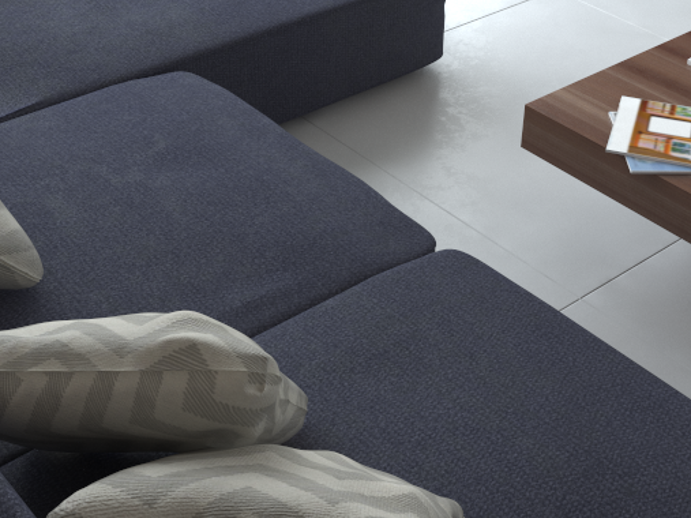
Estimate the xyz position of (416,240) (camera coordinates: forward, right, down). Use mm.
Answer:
(2098, 124, -33)

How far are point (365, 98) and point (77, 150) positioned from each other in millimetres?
1006

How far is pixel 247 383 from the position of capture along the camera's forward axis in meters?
1.33

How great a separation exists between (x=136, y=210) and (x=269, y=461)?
0.86 meters

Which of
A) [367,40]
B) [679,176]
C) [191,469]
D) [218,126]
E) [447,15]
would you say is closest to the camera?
[191,469]

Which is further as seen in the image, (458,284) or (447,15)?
(447,15)

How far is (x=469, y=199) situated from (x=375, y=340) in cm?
93

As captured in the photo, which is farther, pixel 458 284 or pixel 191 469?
pixel 458 284

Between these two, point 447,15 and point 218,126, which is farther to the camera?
point 447,15

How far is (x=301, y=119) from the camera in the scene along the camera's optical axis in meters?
2.99

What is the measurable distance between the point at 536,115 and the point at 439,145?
21.9 inches

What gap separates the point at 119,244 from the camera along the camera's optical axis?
2.03 meters

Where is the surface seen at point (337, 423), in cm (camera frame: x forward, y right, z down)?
(170, -1, 23)

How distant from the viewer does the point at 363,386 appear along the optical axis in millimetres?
1770

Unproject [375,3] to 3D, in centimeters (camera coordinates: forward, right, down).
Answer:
(290, 7, -62)

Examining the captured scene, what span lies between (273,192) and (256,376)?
0.87m

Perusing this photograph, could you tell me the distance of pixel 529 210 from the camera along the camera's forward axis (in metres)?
2.68

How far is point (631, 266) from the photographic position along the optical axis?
252 cm

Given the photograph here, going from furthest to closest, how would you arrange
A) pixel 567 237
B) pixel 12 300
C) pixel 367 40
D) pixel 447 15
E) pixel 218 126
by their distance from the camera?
pixel 447 15 → pixel 367 40 → pixel 567 237 → pixel 218 126 → pixel 12 300

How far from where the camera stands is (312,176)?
2.23 m

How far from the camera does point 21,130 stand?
2.34 meters

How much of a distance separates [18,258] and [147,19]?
0.98 m

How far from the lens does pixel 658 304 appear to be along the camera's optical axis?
2417 millimetres
